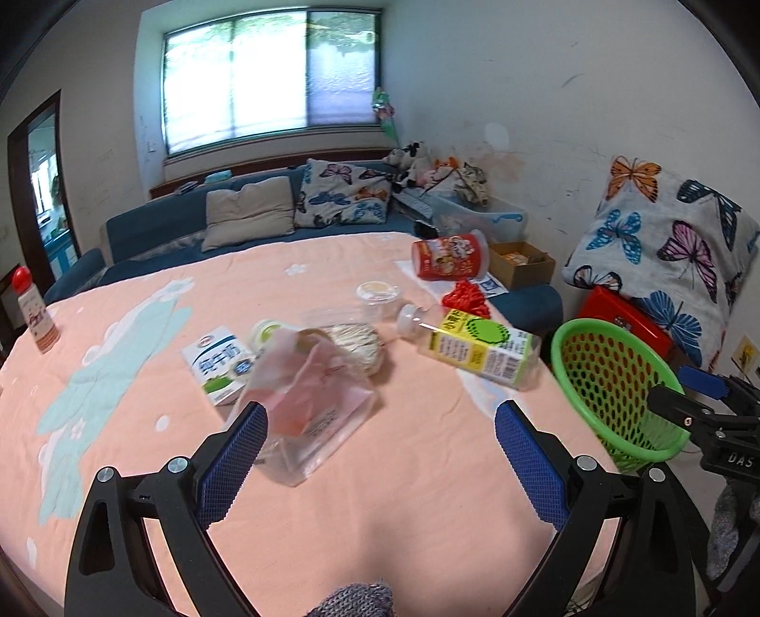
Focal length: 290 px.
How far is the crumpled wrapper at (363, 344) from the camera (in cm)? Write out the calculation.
Physical size ≈ 5.8 cm
Edges: (340, 323), (382, 362)
Apparent size = √((382 − 340)² + (362 − 323)²) = 57 px
Depth = focal length × physical size ÷ apparent size = 290 × 5.8 ÷ 57 = 29.5 cm
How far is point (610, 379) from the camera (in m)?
0.408
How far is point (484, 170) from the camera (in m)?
1.332
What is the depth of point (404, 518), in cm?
18.5
